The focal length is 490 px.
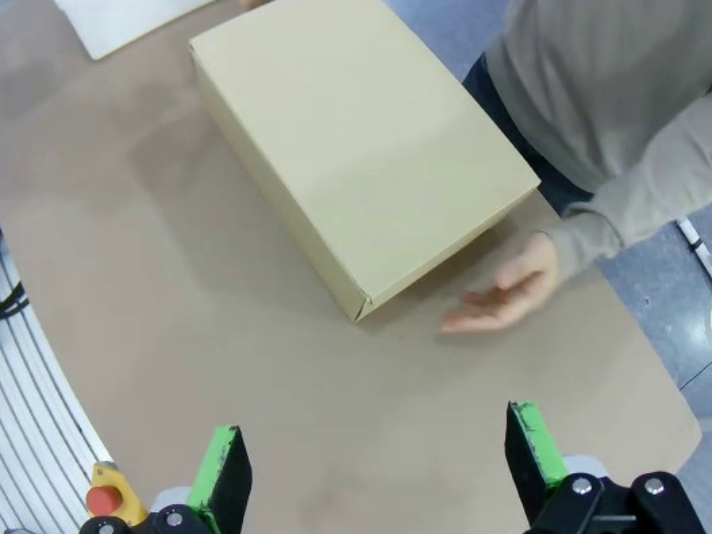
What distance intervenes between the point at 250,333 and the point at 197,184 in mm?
186

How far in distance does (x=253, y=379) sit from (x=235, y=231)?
0.161m

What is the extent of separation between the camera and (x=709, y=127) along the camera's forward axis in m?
0.361

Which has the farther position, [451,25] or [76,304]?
[451,25]

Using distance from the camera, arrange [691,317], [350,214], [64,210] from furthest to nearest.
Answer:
[691,317] > [64,210] > [350,214]

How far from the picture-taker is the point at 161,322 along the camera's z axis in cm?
51.0

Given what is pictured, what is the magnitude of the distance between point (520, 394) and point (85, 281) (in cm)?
49.9

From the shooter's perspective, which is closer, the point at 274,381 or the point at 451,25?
the point at 274,381

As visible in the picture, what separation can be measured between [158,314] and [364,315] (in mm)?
228

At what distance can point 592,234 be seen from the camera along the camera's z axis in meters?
0.422

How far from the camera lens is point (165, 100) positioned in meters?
0.584

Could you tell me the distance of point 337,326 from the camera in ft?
1.644

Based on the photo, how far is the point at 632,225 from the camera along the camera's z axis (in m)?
0.413

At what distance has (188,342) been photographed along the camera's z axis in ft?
1.651

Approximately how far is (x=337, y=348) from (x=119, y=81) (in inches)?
18.42

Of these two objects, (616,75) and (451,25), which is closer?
(616,75)

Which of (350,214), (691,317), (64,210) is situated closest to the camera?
(350,214)

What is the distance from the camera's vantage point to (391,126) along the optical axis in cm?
42.3

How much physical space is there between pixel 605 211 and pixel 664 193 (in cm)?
6.1

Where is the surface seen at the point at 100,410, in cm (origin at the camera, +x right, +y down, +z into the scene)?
(-28.2, 15.8, 48.0)

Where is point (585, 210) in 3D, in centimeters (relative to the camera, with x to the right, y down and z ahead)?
(21.9, -5.4, 43.4)

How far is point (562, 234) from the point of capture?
16.60 inches

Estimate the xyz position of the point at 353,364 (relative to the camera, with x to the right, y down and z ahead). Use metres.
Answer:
(-0.003, 0.098, 0.490)
